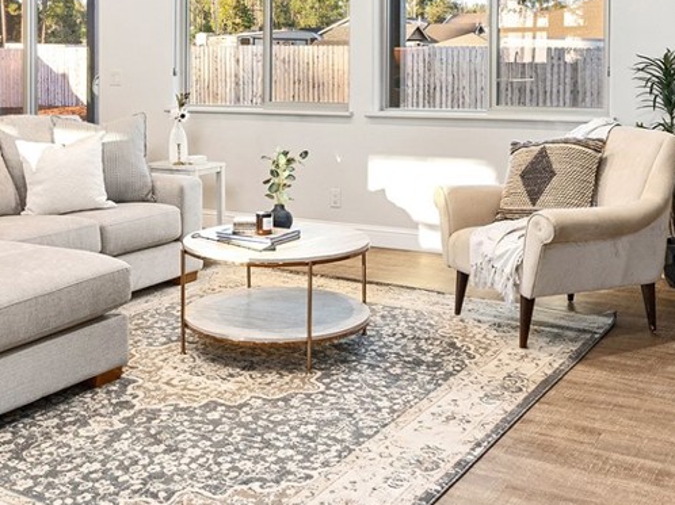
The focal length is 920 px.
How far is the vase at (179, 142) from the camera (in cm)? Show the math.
Endpoints: (176, 120), (179, 165)
Real size ≈ 29.0 cm
Apparent size = √((179 - 176)² + (165 - 120)²) = 45 px
Distance from the camera = focal length × real size / apparent size = 920 × 29.0 / 45 = 592.9 cm
